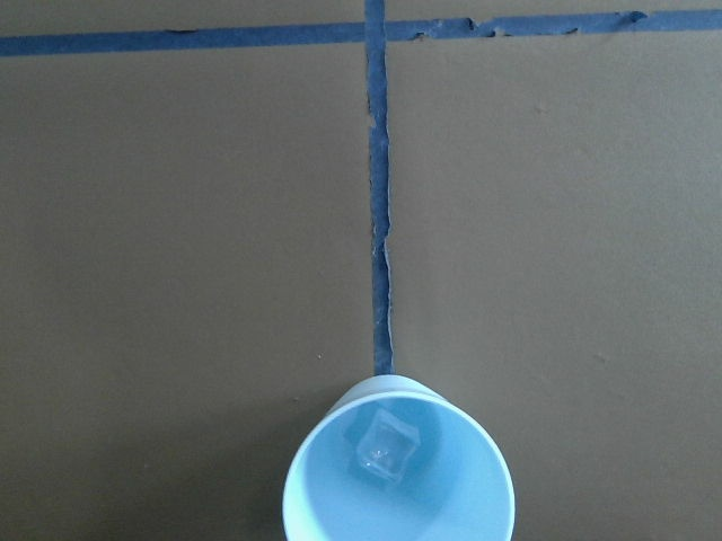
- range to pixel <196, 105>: 25.7 cm
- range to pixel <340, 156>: 25.6 cm
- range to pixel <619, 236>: 25.3 cm
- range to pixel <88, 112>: 25.8 cm
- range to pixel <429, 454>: 24.5 cm
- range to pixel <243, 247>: 25.7 cm
